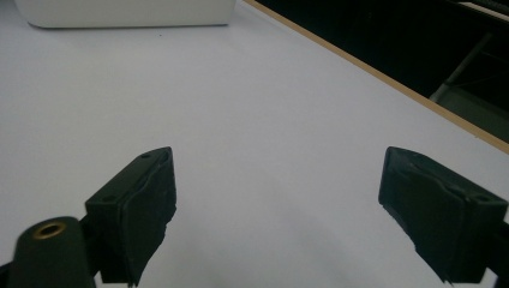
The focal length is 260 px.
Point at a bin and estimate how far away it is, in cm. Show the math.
Position in the image: (120, 12)
Opposite edges: (22, 14), (231, 14)
Apparent size = 231 - 22 = 209 px
Real size ≈ 25.3 cm
Depth = focal length × real size / apparent size = 260 × 25.3 / 209 = 31.5 cm
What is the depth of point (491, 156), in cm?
31.5
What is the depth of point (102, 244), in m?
0.062
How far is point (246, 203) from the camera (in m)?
0.181
